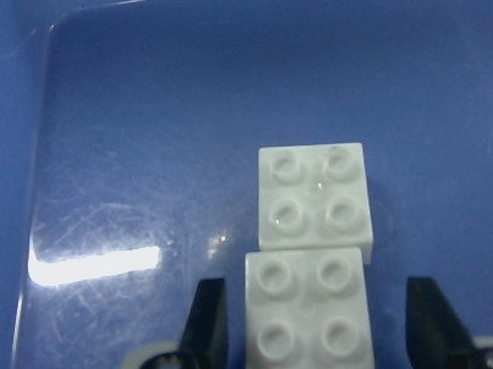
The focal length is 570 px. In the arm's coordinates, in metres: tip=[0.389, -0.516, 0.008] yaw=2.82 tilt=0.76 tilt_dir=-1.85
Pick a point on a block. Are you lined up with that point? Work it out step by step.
Block: pixel (305, 295)
Where the gripper would land if lowered straight down: (315, 309)
Error right in the image ≈ -0.002 m
Error up in the image ≈ -0.001 m
Image right, in the arm's axes = (cos(yaw), sin(yaw)) = (cos(2.82), sin(2.82)) = (-0.949, 0.316)
Image up, in the arm's axes = (-sin(yaw), cos(yaw)) = (-0.316, -0.949)
Move = error right · image right + error up · image up = -0.002 · (-0.949, 0.316) + (-0.001) · (-0.316, -0.949) = (0.002, 0.000) m
Goal = tip + move = (0.389, -0.516) + (0.002, 0.000) = (0.391, -0.516) m
Distance to move = √(0.002² + 0.000²) = 0.002 m
Lined up (within 0.02 m)? 0.002 < 0.02, so yes
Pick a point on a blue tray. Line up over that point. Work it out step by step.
Blue tray: pixel (458, 18)
Where the gripper would land if lowered straight down: (315, 309)
Error right in the image ≈ 0.064 m
Error up in the image ≈ 0.112 m
Image right, in the arm's axes = (cos(yaw), sin(yaw)) = (cos(2.82), sin(2.82)) = (-0.949, 0.316)
Image up, in the arm's axes = (-sin(yaw), cos(yaw)) = (-0.316, -0.949)
Move = error right · image right + error up · image up = 0.064 · (-0.949, 0.316) + 0.112 · (-0.316, -0.949) = (-0.096, -0.086) m
Goal = tip + move = (0.389, -0.516) + (-0.096, -0.086) = (0.293, -0.602) m
Distance to move = √((-0.096)² + (-0.086)²) = 0.129 m
Lined up before moving (within 0.02 m)? 0.129 ≥ 0.02, so no
